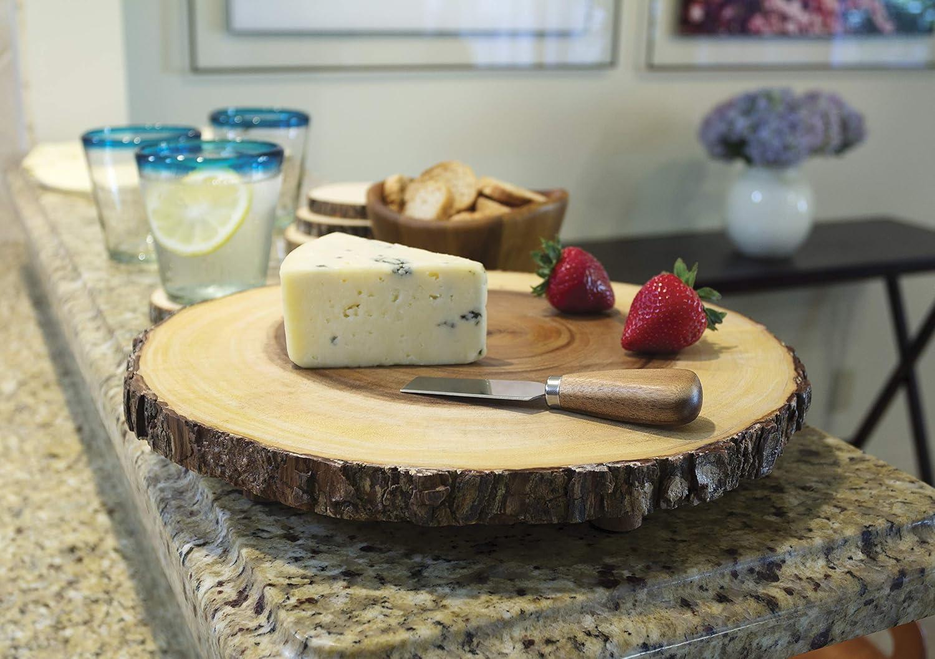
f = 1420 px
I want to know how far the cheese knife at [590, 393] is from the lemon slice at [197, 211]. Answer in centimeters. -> Approximately 37.1 cm
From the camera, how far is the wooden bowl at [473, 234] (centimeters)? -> Approximately 105.5 cm
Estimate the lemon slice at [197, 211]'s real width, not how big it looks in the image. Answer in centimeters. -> Approximately 5.7 cm
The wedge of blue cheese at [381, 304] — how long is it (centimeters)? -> Approximately 11.7 cm
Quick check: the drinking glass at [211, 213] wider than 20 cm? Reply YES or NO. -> NO
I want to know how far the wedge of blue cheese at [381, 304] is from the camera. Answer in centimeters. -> Approximately 82.1 cm
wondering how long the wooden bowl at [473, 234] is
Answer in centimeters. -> Approximately 14.1 cm
